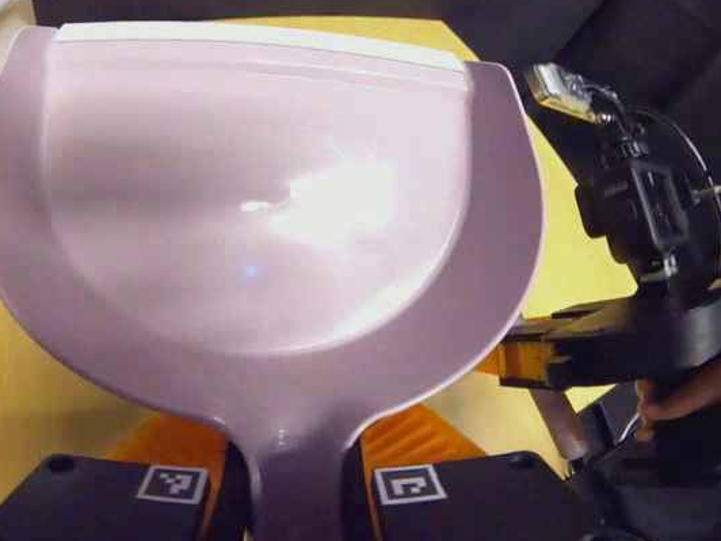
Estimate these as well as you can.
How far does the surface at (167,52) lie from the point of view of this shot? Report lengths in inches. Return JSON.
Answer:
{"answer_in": 4.5}
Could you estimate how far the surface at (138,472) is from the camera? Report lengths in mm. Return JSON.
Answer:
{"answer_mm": 73}
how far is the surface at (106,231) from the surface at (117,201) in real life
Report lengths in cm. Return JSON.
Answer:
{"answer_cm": 1.2}
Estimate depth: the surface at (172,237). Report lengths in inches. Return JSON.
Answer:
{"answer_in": 5.2}
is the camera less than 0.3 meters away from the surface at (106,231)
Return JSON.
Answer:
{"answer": true}
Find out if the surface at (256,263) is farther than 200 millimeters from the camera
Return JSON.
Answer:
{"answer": false}
